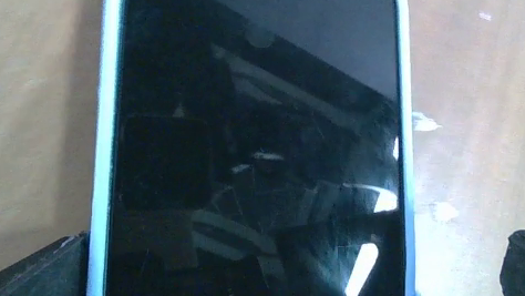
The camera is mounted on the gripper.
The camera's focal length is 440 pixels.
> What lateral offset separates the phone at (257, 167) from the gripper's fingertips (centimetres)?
left by 1.0 cm
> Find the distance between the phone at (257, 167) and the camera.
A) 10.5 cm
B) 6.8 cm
A
